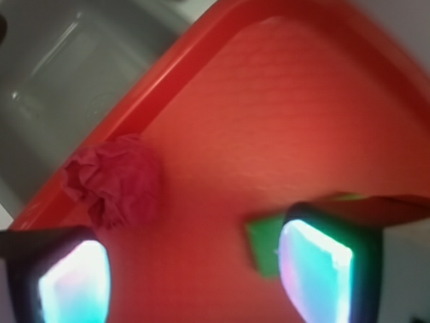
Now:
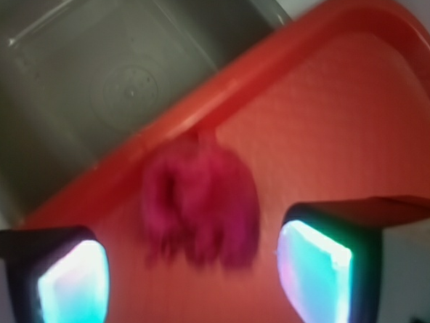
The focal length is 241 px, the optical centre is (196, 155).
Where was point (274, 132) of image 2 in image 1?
[195, 120]
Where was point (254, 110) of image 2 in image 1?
[176, 106]
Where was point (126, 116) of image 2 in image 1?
hidden
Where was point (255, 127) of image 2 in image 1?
[179, 119]
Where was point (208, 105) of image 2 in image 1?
[130, 111]
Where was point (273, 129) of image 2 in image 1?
[194, 117]
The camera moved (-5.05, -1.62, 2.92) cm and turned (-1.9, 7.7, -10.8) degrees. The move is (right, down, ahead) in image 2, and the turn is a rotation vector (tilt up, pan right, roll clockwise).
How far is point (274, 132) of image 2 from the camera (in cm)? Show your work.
Match in image 1: (195, 120)
Lens distortion: small
Corrected for the turn = (195, 120) rotated by (1.9, -7.7, 10.8) degrees = (170, 109)
Disparity in x = 170 - 274 = -104 px
Pixels from centre = 170 - 196 = -26 px
Depth = (focal length * move right - pixels from centre * move ahead) / disparity = (241 * (-5.05) - (-26) * 2.92) / (-104) = (-1217.05 - (-75.92)) / (-104) = -1141.13 / (-104) = 11.0 cm
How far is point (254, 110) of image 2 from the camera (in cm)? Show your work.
Match in image 1: (176, 106)
Lens distortion: small
Corrected for the turn = (176, 106) rotated by (1.9, -7.7, 10.8) degrees = (153, 91)
Disparity in x = 153 - 254 = -101 px
Pixels from centre = 153 - 196 = -43 px
Depth = (focal length * move right - pixels from centre * move ahead) / disparity = (241 * (-5.05) - (-43) * 2.92) / (-101) = (-1217.05 - (-125.56)) / (-101) = -1091.49 / (-101) = 10.8 cm
